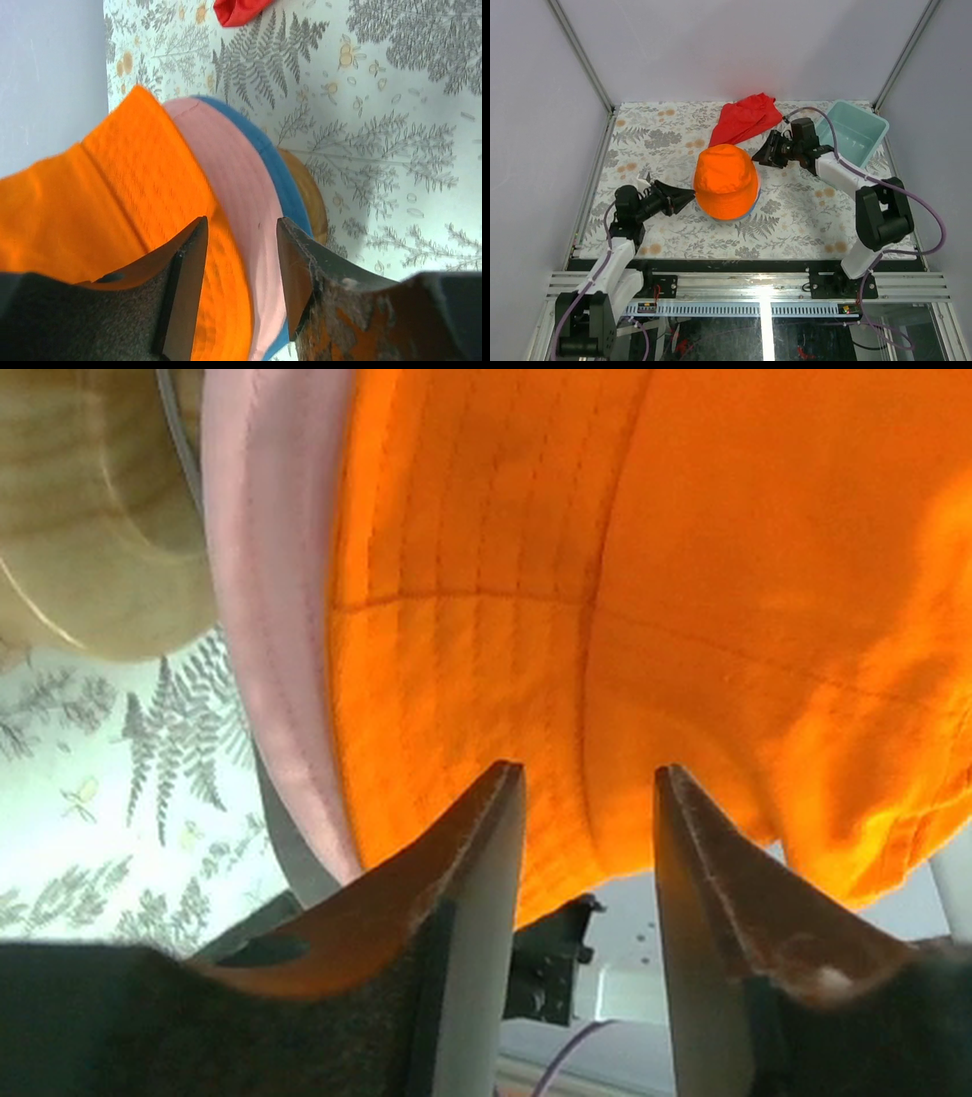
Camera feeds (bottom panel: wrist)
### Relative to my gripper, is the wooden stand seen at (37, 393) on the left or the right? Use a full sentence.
To line up with the wooden stand seen at (37, 393), the gripper must shift left.

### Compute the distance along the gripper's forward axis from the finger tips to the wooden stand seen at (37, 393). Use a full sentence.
The forward distance from the fingertips along the gripper's pointing direction to the wooden stand seen at (37, 393) is 9.0 cm.

